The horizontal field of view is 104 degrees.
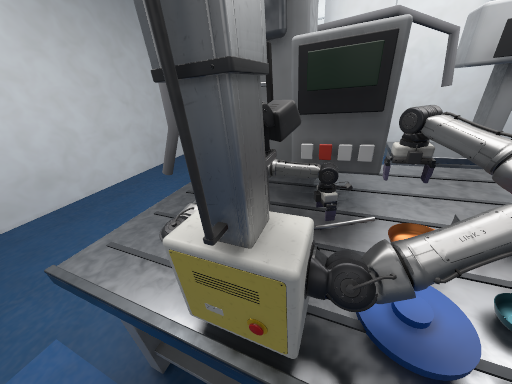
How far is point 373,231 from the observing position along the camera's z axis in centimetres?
84.8

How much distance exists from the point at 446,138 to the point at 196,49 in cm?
59.3

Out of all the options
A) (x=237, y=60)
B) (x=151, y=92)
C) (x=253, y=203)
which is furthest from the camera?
(x=151, y=92)

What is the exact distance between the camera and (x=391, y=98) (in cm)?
82.1

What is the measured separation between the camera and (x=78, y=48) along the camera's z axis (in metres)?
3.21

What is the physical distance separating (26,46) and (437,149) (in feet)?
17.91

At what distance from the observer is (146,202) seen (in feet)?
10.29

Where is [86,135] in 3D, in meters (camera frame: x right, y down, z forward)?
(-2.917, -0.972, 3.436)

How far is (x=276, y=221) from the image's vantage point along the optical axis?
1.476 feet

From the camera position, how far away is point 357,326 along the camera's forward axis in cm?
51.9

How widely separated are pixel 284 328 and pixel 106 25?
206.37 inches

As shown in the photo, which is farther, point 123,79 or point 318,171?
point 123,79

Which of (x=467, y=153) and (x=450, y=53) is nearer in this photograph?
(x=467, y=153)

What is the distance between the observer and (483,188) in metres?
1.08

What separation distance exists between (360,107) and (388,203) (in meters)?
0.51

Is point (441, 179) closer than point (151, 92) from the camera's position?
Yes

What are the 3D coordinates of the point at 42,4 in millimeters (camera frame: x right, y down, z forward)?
(-2989, -2625, 2795)

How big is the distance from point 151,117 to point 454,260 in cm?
531.3

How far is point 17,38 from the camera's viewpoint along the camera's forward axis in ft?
8.60

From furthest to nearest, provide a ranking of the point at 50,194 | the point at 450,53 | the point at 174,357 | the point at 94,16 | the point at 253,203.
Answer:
the point at 94,16, the point at 50,194, the point at 450,53, the point at 174,357, the point at 253,203

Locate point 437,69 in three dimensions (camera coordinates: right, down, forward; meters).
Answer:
(3.121, -2.106, 3.433)

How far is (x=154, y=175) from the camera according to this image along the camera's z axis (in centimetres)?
421.9

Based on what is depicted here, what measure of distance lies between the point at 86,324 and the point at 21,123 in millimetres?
3021
